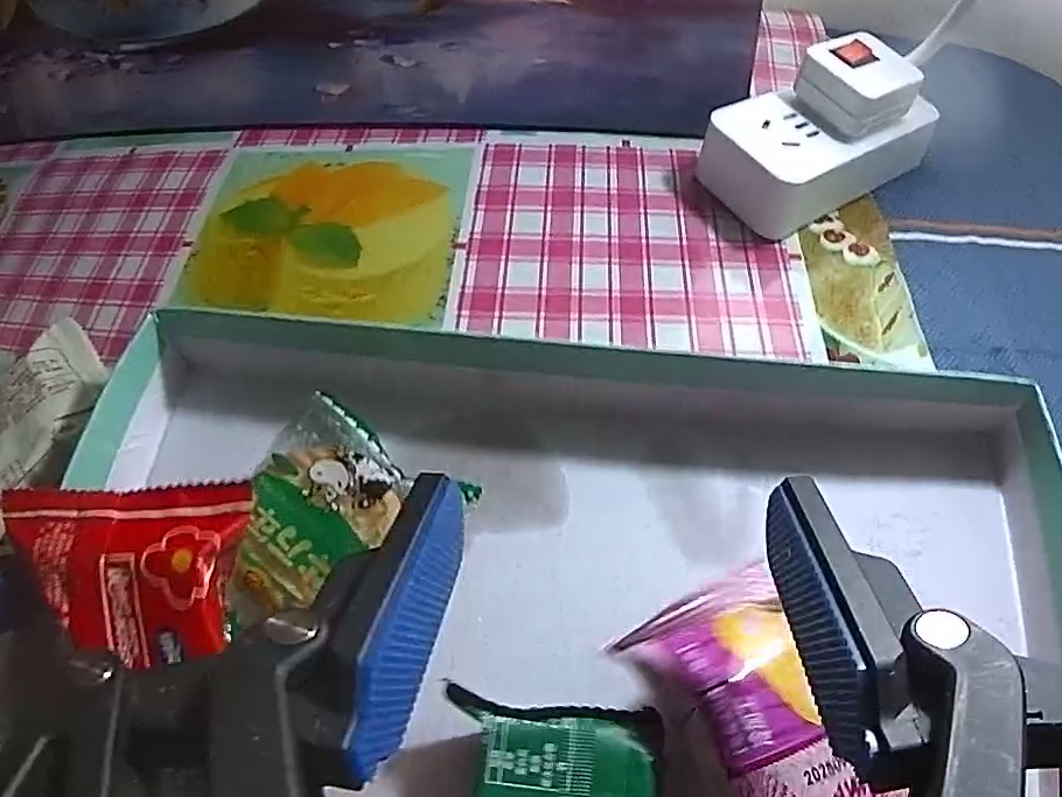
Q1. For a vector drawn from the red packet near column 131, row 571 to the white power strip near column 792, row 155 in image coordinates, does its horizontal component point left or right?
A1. right

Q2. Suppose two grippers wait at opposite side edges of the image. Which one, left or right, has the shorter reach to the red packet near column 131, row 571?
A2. left

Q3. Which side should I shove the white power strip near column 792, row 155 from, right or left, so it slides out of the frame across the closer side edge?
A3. left

